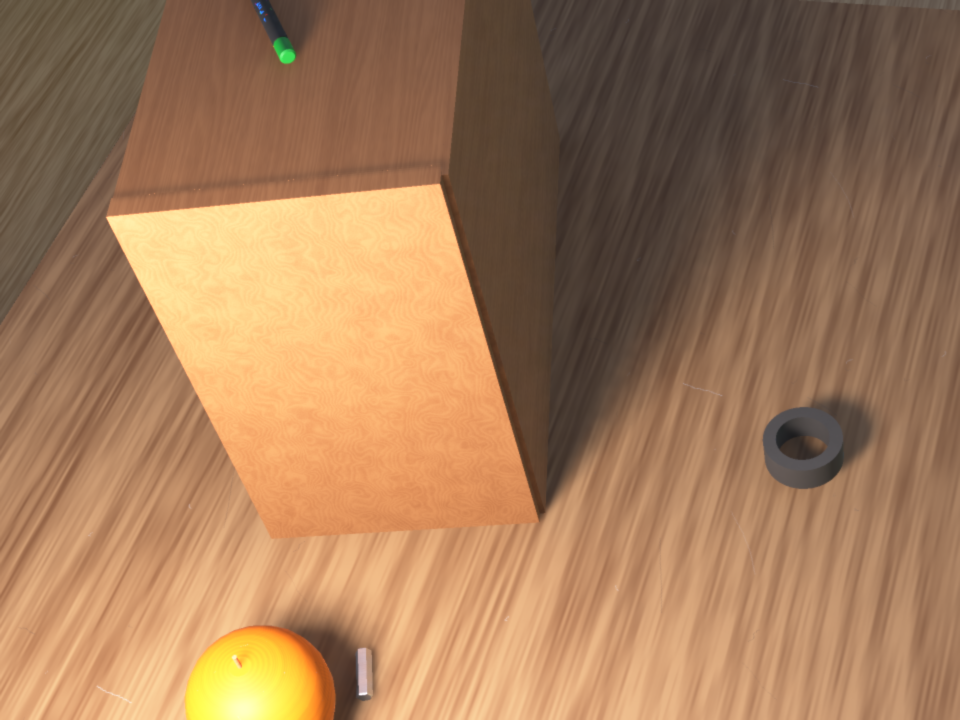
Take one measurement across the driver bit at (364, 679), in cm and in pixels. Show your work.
Real size ~ 3.2 cm
Edges: (364, 648), (364, 700)
Size in the image = 700 - 648 = 52 px
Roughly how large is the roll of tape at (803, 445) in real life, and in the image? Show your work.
Real size ~ 5.1 cm
Edges: (803, 407), (803, 488)
Size in the image = 488 - 407 = 81 px
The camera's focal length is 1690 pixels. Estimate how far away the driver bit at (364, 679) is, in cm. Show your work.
Distance from the camera = focal length * real size / size in the image = 1690 * 3.2 / 52 = 104.0 cm
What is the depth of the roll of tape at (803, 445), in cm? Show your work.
Distance from the camera = focal length * real size / size in the image = 1690 * 5.1 / 81 = 106.4 cm
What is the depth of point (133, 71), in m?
2.469
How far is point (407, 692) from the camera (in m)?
0.980
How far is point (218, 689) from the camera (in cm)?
91.7
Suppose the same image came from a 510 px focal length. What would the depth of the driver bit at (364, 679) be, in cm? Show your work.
Distance from the camera = focal length * real size / size in the image = 510 * 3.2 / 52 = 31.4 cm
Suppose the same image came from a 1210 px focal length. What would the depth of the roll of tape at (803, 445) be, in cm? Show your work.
Distance from the camera = focal length * real size / size in the image = 1210 * 5.1 / 81 = 76.2 cm
